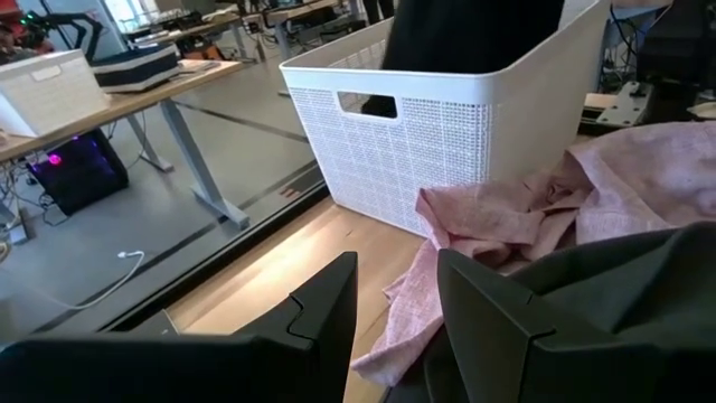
How far must the end effector move forward until its tips are level with the dark grey-olive garment at pixel 638,279 (centimeters)?
Around 9.8 cm
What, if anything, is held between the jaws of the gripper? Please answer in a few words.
Nothing is held.
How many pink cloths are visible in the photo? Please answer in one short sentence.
There is one pink cloth visible.
Compute the lateral displacement of the pink cloth at pixel 515,213 from the center of the fingertips. Give it in centimeters.
13.4 cm right
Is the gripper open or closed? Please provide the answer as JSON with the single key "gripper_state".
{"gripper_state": "open"}
